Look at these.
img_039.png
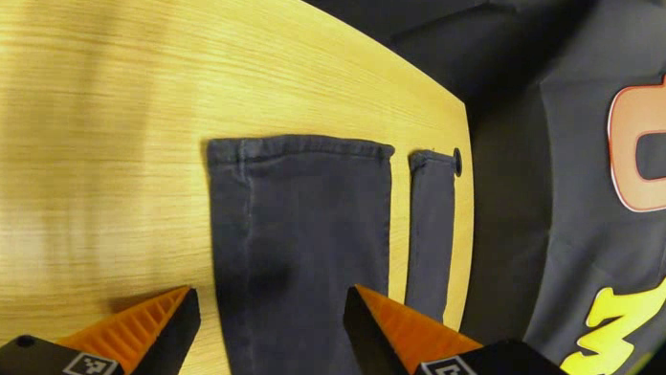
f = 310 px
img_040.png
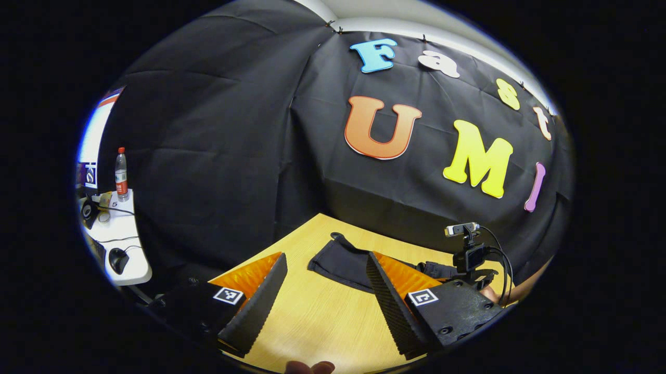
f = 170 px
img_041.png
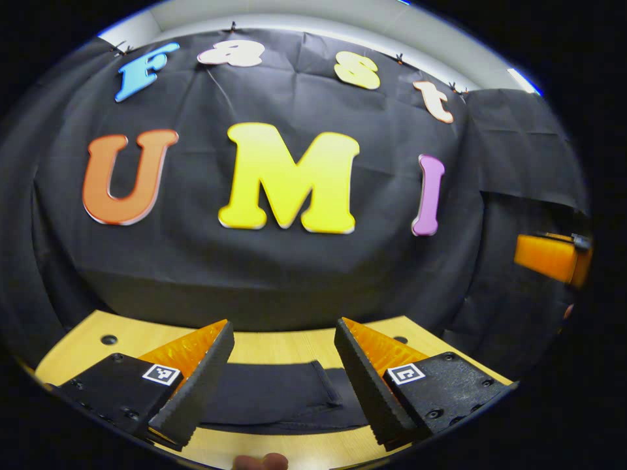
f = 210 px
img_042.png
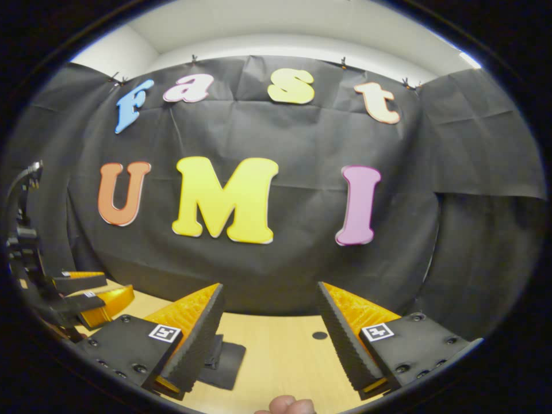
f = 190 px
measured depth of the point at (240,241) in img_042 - 24 inches
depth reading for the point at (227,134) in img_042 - 25 inches
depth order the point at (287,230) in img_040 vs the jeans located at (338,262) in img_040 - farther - The point at (287,230) in img_040
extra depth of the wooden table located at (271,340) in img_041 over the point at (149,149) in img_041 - 7 inches
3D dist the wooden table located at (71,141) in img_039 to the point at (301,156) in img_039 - 6 inches
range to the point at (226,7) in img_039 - 7 inches
